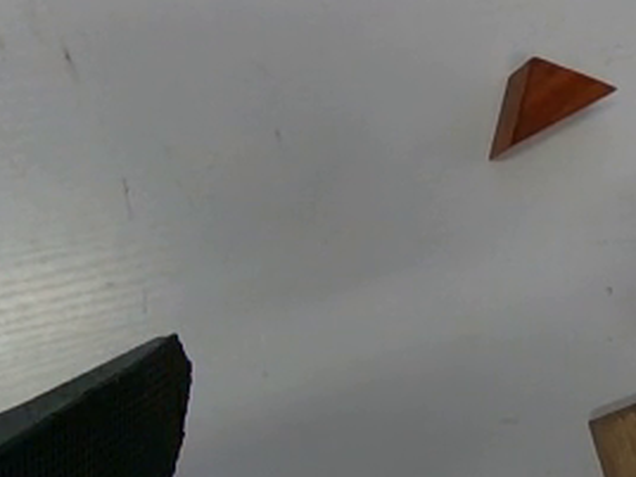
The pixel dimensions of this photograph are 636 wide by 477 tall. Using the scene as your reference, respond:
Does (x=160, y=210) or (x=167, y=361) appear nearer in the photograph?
(x=167, y=361)

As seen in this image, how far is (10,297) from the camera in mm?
370

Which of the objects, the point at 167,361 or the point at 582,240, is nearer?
the point at 167,361

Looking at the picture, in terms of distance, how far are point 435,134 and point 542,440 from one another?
143 mm

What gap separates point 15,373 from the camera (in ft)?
1.203

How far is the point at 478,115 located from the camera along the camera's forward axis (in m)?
0.415

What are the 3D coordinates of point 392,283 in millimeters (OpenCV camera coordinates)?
(33, 19, 397)

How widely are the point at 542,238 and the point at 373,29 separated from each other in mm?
119

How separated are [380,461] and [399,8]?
197mm

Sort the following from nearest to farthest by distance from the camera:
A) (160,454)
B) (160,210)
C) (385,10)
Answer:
(160,454), (160,210), (385,10)

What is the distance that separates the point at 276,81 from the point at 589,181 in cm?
14.9

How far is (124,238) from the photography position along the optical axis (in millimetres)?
380

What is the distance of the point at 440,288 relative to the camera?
0.400 metres

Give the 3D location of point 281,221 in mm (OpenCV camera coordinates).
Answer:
(-14, -7, 392)

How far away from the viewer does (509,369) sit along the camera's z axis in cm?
40.0

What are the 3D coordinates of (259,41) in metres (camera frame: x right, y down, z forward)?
(-0.023, -0.083, 0.401)

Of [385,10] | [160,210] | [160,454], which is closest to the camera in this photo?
[160,454]

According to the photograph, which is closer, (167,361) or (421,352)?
(167,361)

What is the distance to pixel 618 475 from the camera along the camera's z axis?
15.28 inches

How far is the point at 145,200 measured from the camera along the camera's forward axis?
1.260 feet

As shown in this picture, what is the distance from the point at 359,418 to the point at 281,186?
0.101 meters

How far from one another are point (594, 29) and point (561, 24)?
0.058 ft

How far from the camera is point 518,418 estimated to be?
398mm
